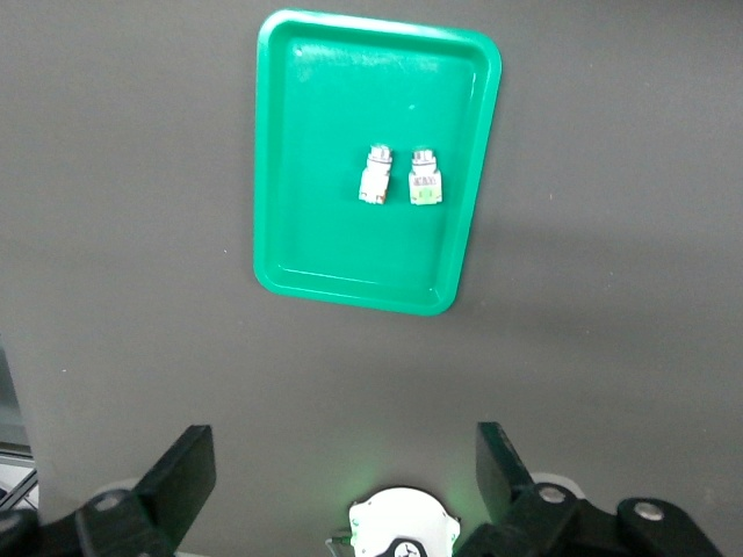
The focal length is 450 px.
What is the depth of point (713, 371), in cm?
61.3
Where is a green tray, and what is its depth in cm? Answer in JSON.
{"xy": [346, 84], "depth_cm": 51.8}
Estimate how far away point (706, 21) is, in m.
0.462
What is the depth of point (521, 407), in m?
0.664
